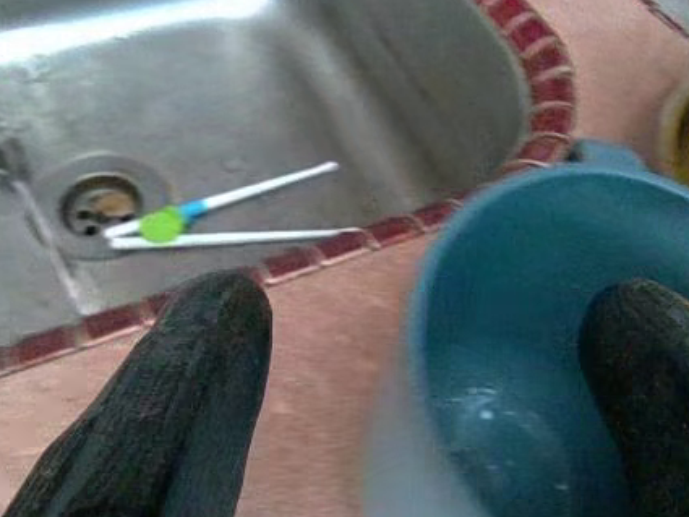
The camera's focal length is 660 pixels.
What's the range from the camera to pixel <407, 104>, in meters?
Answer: ~0.413 m
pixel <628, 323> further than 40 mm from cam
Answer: yes
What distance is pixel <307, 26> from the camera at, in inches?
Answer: ~19.1 in
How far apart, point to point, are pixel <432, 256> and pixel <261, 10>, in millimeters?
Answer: ~430 mm
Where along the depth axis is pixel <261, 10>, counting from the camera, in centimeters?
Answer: ~49.5 cm
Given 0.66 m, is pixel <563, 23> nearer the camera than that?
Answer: yes
